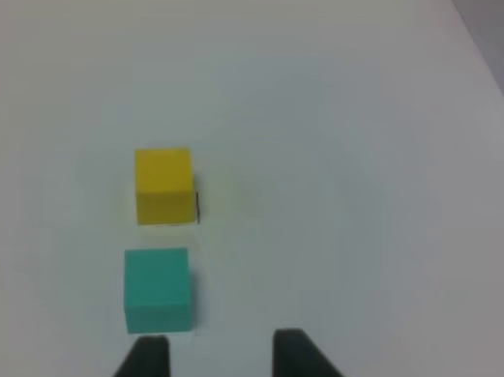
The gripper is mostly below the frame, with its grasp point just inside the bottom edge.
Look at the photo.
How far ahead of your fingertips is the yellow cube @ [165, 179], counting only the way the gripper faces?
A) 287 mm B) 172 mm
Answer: A)
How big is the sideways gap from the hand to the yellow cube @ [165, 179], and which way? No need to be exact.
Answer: 15 mm to the left
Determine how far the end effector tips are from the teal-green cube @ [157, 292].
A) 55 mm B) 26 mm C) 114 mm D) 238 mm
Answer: D)
